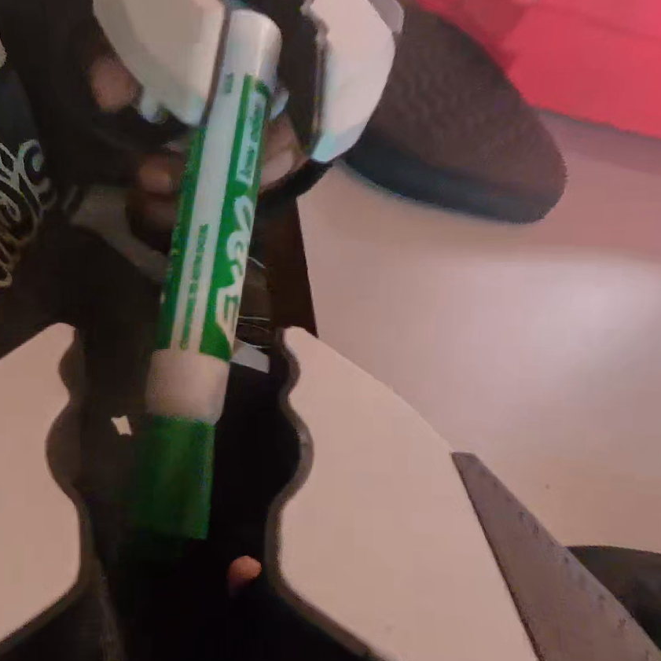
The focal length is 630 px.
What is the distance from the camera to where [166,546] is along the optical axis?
11.6cm

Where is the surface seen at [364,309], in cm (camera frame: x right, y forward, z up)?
(0.7, 21.9, 0.6)

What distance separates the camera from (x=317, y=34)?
0.141 meters

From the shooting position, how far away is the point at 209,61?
0.385ft

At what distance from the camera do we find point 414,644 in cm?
6.8

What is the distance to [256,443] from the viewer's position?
0.163 m

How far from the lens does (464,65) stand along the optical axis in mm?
360

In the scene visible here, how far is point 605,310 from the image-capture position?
0.290 meters

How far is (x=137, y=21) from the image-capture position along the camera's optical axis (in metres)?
0.122

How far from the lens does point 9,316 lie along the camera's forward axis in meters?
0.168
